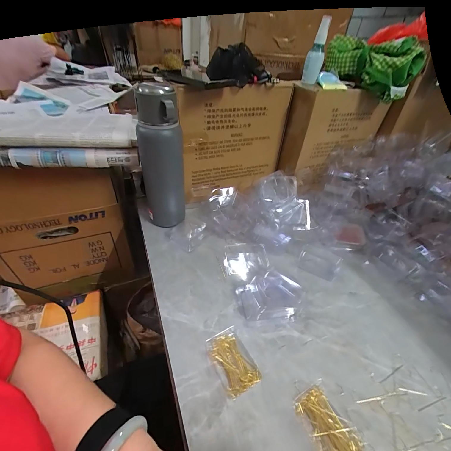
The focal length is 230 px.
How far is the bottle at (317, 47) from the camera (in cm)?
49.7
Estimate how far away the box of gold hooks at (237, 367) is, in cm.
31.2
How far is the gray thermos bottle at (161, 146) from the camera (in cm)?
45.2
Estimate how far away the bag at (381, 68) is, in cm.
52.7
